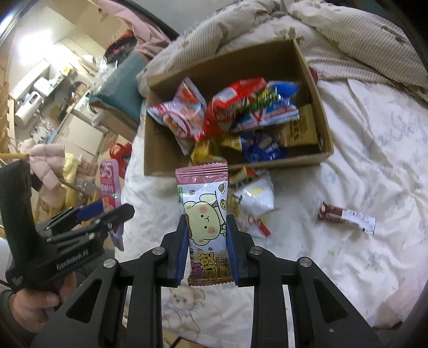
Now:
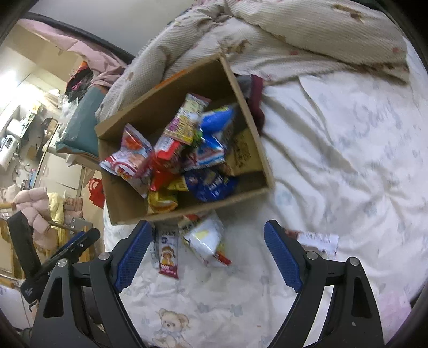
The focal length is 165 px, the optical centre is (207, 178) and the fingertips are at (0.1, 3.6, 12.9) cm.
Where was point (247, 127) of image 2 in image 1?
[309, 102]
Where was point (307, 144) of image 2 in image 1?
[352, 134]
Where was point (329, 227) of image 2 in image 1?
[367, 210]
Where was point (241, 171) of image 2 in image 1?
[295, 143]
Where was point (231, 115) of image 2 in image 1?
[297, 89]
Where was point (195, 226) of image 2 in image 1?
[248, 184]
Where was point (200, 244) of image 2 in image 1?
[255, 200]
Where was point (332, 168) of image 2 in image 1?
[372, 160]
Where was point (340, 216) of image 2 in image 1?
[377, 201]
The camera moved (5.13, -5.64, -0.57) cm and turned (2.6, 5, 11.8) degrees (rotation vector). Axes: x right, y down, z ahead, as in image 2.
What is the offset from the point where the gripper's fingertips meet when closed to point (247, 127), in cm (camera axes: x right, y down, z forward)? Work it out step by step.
Match in image 1: (309, 102)
Lens distortion: too large to triangulate
Depth ≈ 22.6 cm
Right of the camera ≈ 5.8 cm
Down from the camera ≈ -7.3 cm
From the fingertips = (right, down, depth) - fingertips = (5.8, -7.3, 22.6) - (0.1, 3.6, 12.9) = (5.7, -10.9, 9.7) cm
Between the fingers? no
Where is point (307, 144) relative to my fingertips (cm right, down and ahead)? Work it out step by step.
Match in image 1: (352, 134)
Lens distortion: too large to triangulate
Depth ≈ 21.2 cm
Right of the camera ≈ 15.1 cm
Down from the camera ≈ -5.0 cm
From the fingertips = (right, down, depth) - fingertips = (15.1, -5.0, 21.2) - (0.1, 3.6, 12.9) = (15.0, -8.6, 8.3) cm
Between the fingers? no
